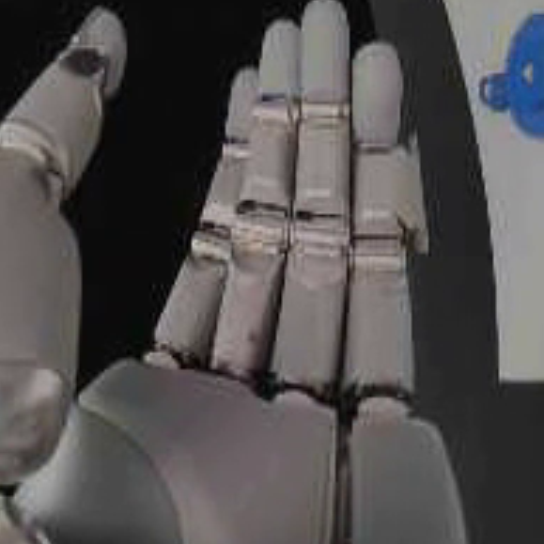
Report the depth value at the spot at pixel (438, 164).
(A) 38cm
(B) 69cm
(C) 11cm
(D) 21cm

A

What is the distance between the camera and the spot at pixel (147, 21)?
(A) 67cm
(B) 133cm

A

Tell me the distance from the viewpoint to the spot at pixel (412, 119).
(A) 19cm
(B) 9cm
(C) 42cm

C

